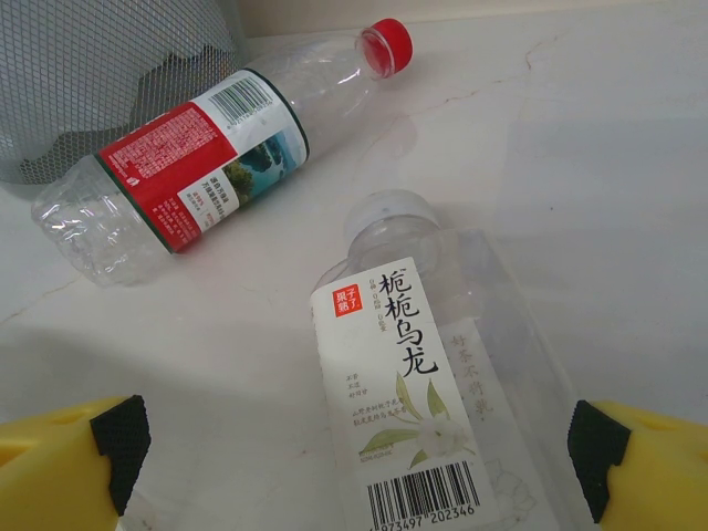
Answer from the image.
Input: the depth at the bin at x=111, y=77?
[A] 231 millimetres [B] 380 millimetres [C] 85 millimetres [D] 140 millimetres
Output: A
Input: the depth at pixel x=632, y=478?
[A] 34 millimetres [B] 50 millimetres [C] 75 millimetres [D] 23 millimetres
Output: C
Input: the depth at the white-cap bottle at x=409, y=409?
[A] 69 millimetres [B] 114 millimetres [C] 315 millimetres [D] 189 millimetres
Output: B
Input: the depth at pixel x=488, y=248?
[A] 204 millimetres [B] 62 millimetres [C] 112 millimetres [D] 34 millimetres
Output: A
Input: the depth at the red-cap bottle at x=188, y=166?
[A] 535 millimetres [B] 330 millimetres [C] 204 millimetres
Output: C
